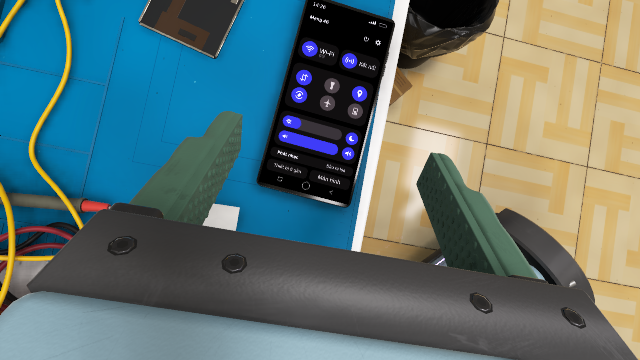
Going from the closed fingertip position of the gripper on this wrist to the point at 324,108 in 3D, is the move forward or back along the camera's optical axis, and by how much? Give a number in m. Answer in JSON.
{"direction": "forward", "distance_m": 0.097}

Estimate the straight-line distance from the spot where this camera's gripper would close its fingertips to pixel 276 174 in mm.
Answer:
100

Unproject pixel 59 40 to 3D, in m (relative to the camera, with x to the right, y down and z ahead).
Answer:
(-0.201, -0.108, 0.238)

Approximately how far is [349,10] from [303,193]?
156 millimetres

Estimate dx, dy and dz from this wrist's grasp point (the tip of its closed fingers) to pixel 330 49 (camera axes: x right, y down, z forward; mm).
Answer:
(1, -92, 100)

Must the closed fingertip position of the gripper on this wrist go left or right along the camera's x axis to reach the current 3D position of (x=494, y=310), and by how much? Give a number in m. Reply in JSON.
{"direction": "right", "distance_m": 0.028}

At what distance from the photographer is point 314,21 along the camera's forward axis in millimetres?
251

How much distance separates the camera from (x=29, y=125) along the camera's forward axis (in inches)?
9.17

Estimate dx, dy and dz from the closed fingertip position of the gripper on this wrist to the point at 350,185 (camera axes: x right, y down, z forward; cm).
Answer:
(1.7, 1.9, 9.6)

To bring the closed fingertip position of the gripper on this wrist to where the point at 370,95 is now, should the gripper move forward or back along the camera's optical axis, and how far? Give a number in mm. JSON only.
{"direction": "forward", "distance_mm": 101}

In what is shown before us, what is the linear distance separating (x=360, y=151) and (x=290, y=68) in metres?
0.087

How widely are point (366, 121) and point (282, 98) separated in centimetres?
7.0

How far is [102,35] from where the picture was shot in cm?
24.2

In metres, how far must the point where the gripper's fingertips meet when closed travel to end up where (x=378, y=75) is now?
0.132

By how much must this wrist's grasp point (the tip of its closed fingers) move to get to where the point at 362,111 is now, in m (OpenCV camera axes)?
(0.028, -0.042, 0.100)

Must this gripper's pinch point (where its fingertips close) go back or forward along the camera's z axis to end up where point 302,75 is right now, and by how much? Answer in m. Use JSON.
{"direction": "forward", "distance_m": 0.096}

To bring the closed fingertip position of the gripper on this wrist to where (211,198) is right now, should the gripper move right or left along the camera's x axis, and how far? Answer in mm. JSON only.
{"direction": "left", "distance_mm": 47}

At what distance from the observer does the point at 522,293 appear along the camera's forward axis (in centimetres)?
6.8

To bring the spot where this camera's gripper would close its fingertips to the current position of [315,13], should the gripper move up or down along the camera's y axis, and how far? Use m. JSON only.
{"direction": "up", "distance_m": 0.122}

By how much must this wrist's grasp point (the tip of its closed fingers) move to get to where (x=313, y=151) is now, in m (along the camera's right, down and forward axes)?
(-0.012, -0.008, 0.094)
